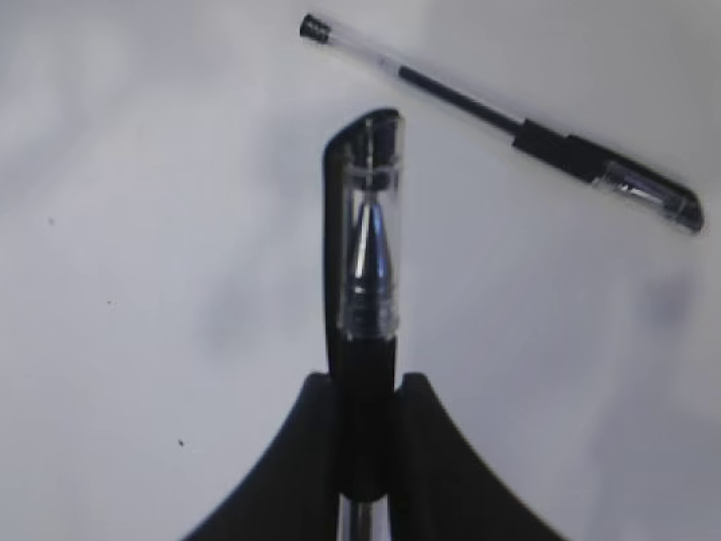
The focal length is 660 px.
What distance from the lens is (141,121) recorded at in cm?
23.7

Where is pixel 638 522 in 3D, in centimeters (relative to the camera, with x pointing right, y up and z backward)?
(9.6, -8.7, -23.1)

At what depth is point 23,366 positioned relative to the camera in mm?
244

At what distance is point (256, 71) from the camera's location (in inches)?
9.19

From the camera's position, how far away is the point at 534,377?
23.1 centimetres

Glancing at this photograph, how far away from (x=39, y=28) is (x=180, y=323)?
117 millimetres

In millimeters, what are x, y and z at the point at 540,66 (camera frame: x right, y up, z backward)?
(62, 70, -227)

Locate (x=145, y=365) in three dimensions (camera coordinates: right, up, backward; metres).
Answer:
(-0.077, -0.034, -0.240)

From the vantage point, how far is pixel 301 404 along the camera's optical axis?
104 millimetres

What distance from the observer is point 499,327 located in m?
0.231

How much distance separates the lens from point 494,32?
0.745 ft

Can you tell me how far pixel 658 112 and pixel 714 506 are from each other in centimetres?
13.6

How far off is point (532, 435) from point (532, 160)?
0.096 meters

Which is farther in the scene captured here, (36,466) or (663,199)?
(36,466)

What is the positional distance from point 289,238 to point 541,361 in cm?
9.8

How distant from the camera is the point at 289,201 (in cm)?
23.5

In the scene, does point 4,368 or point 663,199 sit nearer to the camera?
point 663,199

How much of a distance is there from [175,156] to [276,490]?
0.587ft

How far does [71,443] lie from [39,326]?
0.044m

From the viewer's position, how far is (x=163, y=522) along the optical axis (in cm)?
24.2
